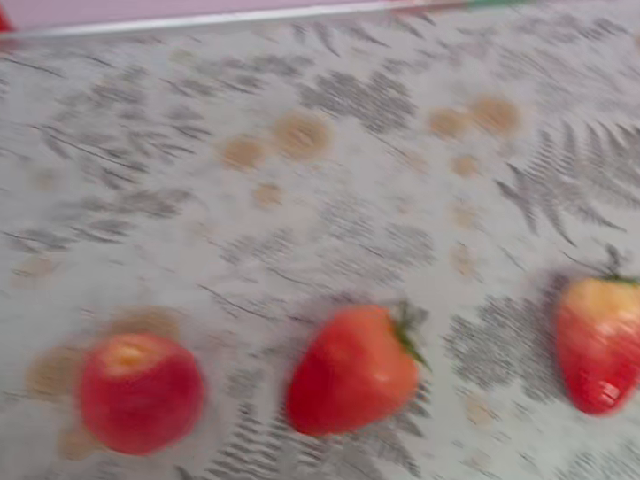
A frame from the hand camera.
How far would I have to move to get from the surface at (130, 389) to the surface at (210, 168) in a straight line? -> approximately 17.3cm
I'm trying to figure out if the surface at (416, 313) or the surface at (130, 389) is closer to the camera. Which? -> the surface at (130, 389)
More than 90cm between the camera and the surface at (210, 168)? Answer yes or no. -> no
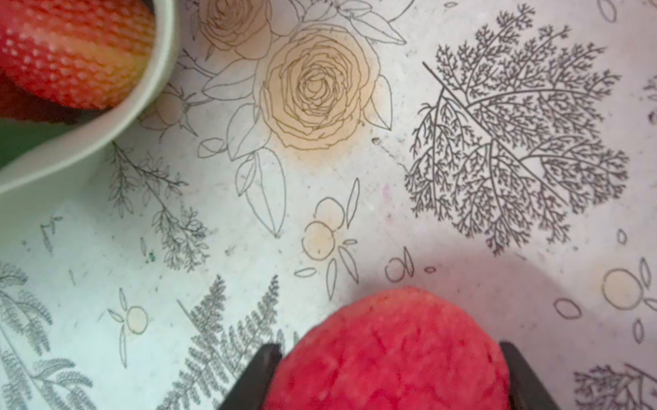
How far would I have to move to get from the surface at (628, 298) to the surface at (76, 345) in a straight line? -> approximately 16.9cm
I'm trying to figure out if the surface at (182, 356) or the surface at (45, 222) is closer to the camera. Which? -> the surface at (182, 356)
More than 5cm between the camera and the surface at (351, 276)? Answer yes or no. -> yes
